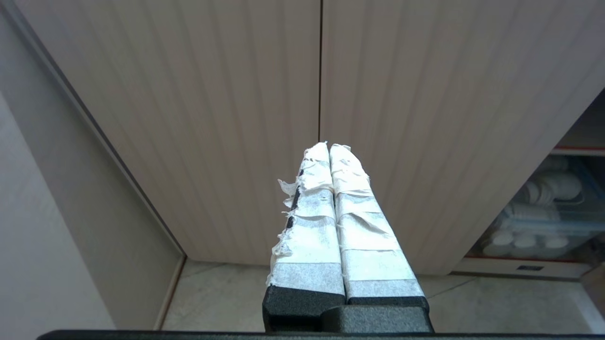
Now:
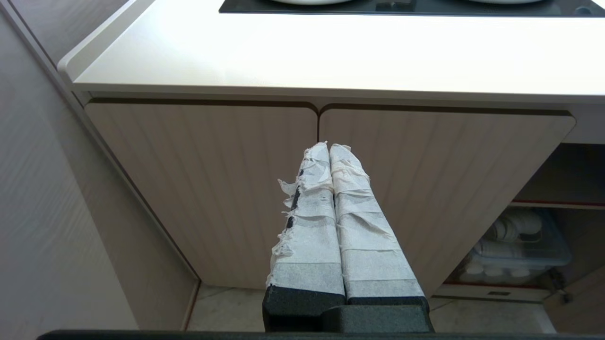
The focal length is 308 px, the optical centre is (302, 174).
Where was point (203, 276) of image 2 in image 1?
[190, 252]
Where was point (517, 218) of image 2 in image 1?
[553, 179]
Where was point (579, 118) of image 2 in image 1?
out of view
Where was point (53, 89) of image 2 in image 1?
out of view
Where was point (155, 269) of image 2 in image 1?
[126, 232]
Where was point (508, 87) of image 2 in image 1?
out of view
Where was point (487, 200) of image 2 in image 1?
[538, 125]
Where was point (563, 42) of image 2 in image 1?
out of view
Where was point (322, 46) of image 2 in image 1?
out of view
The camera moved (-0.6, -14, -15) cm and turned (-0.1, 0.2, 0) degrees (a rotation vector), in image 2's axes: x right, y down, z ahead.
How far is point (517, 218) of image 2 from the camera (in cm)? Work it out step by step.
Match in image 1: (553, 179)
Lens distortion: small
With the camera's turn undone = (553, 179) rotated by (0.1, -0.2, 0) degrees = (551, 178)
Disparity in y = 178 − 218 = -40 px
Pixels from centre = 178 − 174 = 4 px
Depth = (focal length × move down − pixels from centre × move ahead) ÷ disparity = (308 × (-14) − 4 × (-15)) ÷ (-40) = (-4312 − (-60)) ÷ (-40) = -4252 ÷ (-40) = 106.3 cm
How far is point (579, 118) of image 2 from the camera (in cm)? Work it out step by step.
Match in image 1: out of view, so can't triangulate
Depth by eye ≈ 49.8 cm
